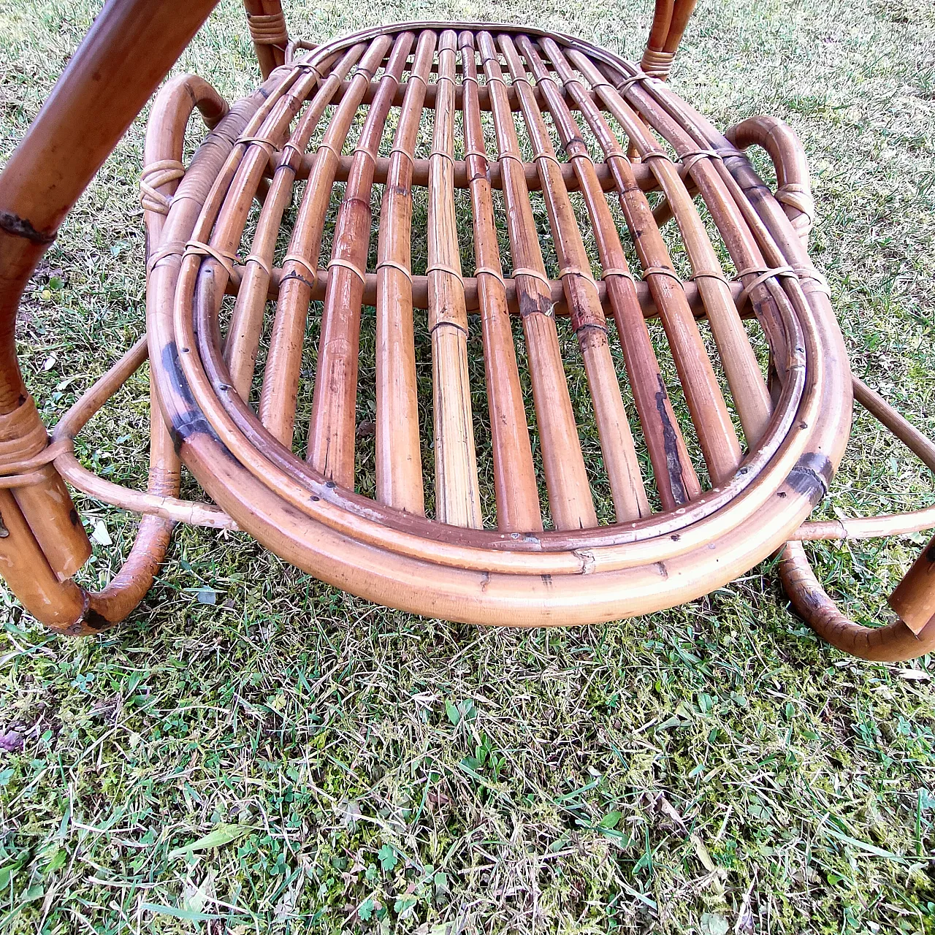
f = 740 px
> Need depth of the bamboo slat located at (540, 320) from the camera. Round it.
59 centimeters
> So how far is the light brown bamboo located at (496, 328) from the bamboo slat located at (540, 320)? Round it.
4 centimeters
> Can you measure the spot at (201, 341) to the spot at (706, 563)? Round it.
36 centimeters
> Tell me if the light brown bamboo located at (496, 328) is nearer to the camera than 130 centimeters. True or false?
true
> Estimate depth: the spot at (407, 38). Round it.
88 centimeters
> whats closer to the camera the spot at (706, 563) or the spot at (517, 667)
the spot at (706, 563)
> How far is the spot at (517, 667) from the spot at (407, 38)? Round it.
73 centimeters
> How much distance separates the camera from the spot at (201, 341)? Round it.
51 centimeters
